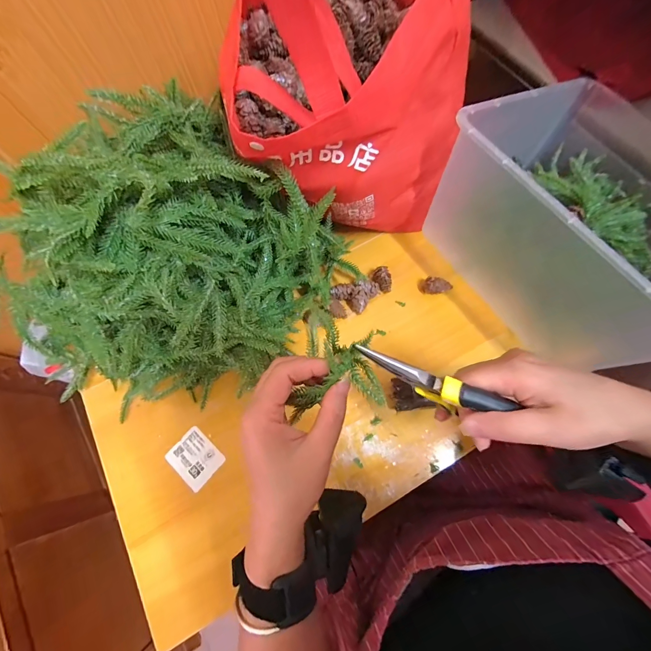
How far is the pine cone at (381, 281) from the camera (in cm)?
42.5
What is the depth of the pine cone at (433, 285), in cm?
41.6
